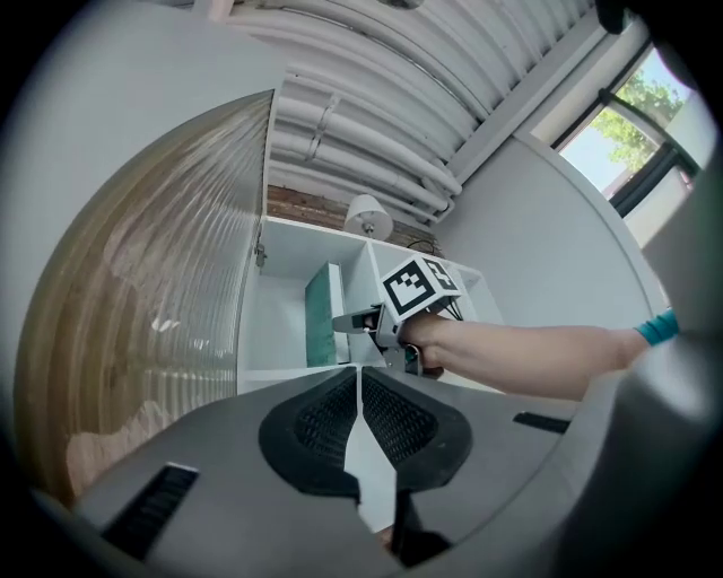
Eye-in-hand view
Find the book. Give the pixel, then the depth in centimeters. Write "none" for anything that's not in the picture. 323,317, 39 cm
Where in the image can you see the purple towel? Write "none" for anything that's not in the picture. none
From where the camera is, is the surface at 246,272 the more distant one compared to the surface at 277,148? (Y/N) N
